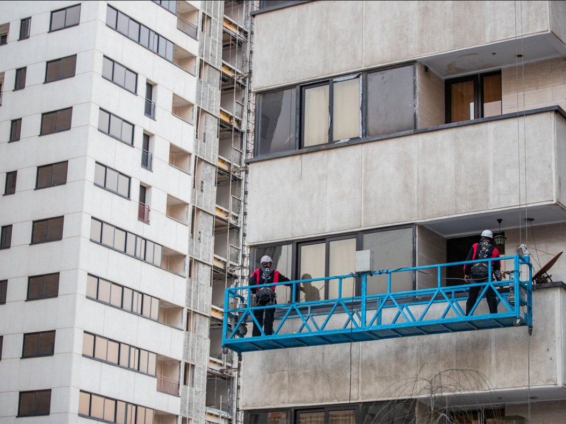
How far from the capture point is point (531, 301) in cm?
2692

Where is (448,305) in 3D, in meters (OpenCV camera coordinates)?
(3.68, 2.08, 27.53)

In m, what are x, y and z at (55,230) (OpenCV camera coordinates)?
(-14.41, 1.19, 78.31)

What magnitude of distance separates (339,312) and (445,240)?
3.31m

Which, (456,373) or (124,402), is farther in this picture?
(124,402)

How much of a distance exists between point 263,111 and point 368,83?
10.5 ft

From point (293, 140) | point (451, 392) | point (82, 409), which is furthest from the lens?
point (82, 409)

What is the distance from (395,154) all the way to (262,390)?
663 centimetres

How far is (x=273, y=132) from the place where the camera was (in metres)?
32.6

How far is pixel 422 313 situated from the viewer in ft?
92.2

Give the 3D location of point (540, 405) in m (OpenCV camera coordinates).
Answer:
(5.83, 4.38, 28.10)

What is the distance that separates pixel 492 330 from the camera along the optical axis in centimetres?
2749

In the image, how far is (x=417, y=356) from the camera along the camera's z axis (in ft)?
93.1

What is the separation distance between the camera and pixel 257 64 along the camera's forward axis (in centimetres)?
3353

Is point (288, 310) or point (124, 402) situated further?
point (124, 402)

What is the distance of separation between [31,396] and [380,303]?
50422 millimetres

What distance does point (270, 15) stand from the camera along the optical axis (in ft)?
110

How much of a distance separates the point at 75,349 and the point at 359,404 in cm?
4841

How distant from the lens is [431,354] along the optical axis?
28.2 meters

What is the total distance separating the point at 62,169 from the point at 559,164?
5533 centimetres

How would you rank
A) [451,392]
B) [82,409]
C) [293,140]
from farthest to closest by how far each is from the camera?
[82,409]
[293,140]
[451,392]

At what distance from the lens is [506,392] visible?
27.1 meters

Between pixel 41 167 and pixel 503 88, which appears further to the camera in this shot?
pixel 41 167
